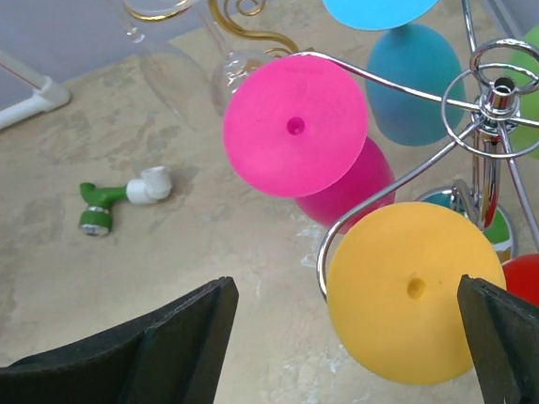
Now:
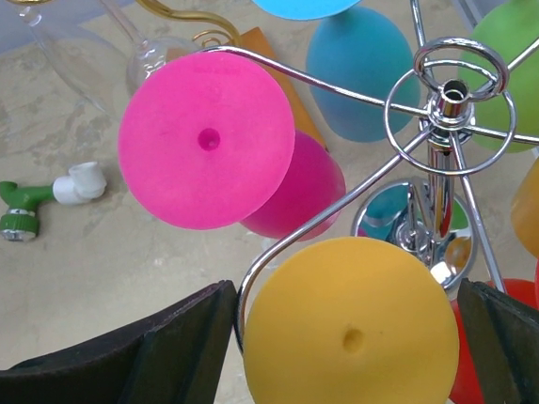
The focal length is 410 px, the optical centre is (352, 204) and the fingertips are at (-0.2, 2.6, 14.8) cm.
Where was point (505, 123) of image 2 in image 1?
out of view
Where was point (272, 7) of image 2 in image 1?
[350, 20]
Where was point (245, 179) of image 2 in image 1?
[327, 157]
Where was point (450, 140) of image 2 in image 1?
[498, 130]
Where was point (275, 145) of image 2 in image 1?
[351, 130]
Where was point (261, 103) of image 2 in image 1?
[341, 97]
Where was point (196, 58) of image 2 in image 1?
[286, 61]
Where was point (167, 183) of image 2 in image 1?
[262, 160]
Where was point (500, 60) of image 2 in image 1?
out of view
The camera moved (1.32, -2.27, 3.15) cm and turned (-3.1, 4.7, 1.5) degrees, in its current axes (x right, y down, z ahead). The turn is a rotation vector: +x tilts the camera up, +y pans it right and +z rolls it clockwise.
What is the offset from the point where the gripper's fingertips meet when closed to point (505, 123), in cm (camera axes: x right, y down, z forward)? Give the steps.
Same point in image 1: out of view, so can't triangulate
Estimated depth ≈ 26.6 cm
Right of the camera = (x − centre x) × depth ÷ focal length = (505 − 352) × 26.6 ÷ 410 = 9.9 cm
Down from the camera = (y − centre y) × depth ÷ focal length = (123 − 204) × 26.6 ÷ 410 = -5.3 cm
From the fingertips = (right, down, depth) − fingertips = (9.9, -5.3, 26.6) − (-0.2, 2.6, 14.8) = (10.1, -7.9, 11.8) cm
Between the fingers? no
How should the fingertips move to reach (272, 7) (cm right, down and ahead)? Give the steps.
Same point in image 1: (350, 20)
Lens distortion: small
Corrected for the turn = (350, 20) rotated by (3.1, -4.7, -1.5) degrees = (310, -8)
Disparity in x = 310 − 272 = 38 px
Pixels from centre = 310 − 352 = -42 px
Depth = (focal length × move right − pixels from centre × move ahead) ÷ disparity = (410 × 1.32 − (-42) × 3.15) ÷ 38 = (541.2 − (-132.3)) ÷ 38 = 673.5 ÷ 38 = 17.7 cm
Right of the camera = (x − centre x) × depth ÷ focal length = (272 − 352) × 17.7 ÷ 410 = -3.5 cm
Down from the camera = (y − centre y) × depth ÷ focal length = (7 − 204) × 17.7 ÷ 410 = -8.5 cm
From the fingertips = (right, down, depth) − fingertips = (-3.5, -8.5, 17.7) − (-0.2, 2.6, 14.8) = (-3.3, -11.1, 2.9) cm
Between the fingers? no
